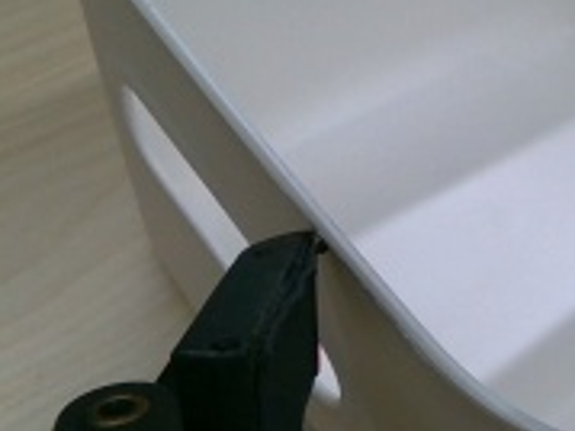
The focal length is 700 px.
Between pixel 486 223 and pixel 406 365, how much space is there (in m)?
0.189

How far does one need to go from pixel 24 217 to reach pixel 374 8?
15.1 centimetres

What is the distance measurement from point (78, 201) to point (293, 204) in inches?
7.13

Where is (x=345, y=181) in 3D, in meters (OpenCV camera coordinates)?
(0.024, -0.013, 0.277)

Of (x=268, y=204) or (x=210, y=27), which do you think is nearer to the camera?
(x=268, y=204)

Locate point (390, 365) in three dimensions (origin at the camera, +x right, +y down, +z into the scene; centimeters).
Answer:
(1.5, 2.1, 9.7)

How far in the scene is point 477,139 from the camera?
0.294 metres

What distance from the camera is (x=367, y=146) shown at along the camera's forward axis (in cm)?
28.8

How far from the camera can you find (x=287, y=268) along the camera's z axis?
9.2 centimetres

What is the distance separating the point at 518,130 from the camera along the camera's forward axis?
29.9 centimetres

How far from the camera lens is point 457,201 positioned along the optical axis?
276mm

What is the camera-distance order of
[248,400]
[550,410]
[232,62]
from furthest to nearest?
[232,62] > [550,410] > [248,400]

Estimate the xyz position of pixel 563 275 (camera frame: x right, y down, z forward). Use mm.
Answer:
(108, 23, 258)

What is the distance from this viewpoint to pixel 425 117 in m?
0.298

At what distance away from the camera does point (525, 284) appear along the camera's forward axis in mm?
255

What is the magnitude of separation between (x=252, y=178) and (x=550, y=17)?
25.2 centimetres

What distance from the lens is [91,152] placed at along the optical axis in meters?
0.286

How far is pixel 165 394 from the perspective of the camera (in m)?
0.073

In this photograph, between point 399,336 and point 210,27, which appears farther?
point 210,27

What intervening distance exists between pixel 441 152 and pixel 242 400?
0.232 m

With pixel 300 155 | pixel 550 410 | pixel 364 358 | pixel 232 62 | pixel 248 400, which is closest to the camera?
pixel 248 400

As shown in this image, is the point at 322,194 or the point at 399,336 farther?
the point at 322,194

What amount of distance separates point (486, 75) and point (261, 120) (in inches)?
4.32
